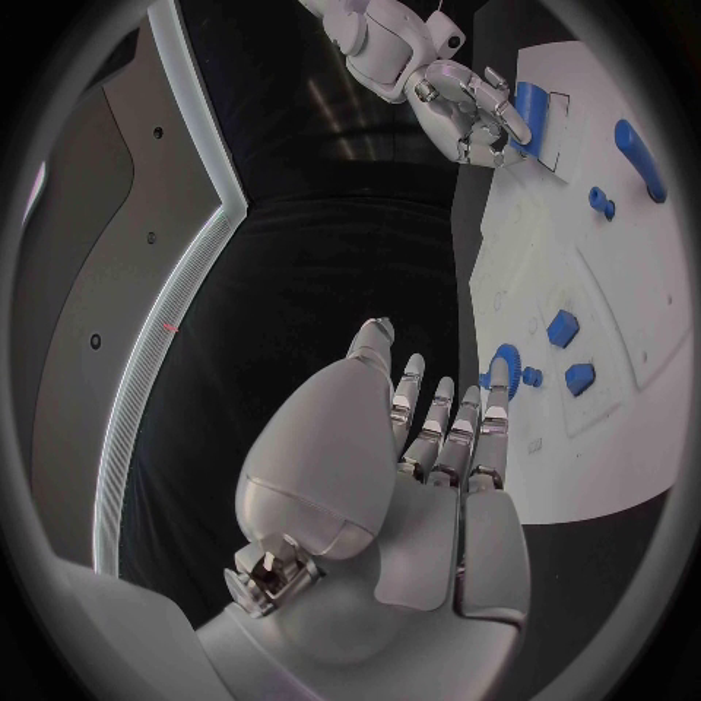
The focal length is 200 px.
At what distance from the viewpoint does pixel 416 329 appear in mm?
767

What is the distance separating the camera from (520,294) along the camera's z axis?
18.3cm

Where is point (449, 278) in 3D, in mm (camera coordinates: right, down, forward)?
(464, -280, 848)

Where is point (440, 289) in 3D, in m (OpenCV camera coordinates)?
(0.404, -0.225, 0.831)

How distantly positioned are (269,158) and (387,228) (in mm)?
989

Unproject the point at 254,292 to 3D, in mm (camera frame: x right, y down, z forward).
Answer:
(-535, -254, 975)

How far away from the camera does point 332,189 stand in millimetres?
1253

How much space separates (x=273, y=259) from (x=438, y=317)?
93.9 cm

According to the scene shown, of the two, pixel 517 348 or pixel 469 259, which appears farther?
pixel 469 259

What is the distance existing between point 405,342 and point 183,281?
1.444 meters

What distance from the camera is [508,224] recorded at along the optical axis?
7.50 inches

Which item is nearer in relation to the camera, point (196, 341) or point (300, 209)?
point (196, 341)

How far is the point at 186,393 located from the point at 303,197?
1338 mm

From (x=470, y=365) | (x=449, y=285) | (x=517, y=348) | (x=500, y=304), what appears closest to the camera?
(x=517, y=348)

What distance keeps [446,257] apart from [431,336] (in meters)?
0.419

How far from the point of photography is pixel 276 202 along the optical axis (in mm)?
1360

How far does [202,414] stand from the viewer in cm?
74.5

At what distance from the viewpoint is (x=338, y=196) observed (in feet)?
4.130

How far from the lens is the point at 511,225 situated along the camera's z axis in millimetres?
184

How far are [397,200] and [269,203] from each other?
104.0cm

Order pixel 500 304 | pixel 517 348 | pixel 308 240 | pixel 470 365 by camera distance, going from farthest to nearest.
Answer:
pixel 308 240 > pixel 470 365 > pixel 500 304 > pixel 517 348

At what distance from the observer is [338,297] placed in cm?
88.5

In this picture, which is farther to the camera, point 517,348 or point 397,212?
point 397,212
